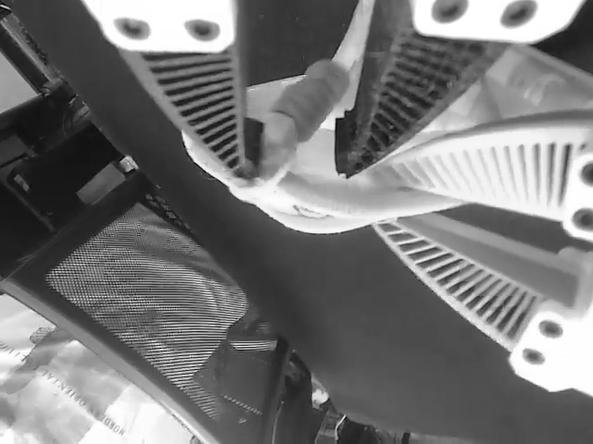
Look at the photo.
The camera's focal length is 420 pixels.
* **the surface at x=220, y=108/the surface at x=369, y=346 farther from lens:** surface at x=369, y=346
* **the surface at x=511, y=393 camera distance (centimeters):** 45.2
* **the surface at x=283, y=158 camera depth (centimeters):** 13.7
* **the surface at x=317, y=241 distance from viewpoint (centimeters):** 44.6
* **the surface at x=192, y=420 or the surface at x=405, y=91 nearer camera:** surface at x=405, y=91
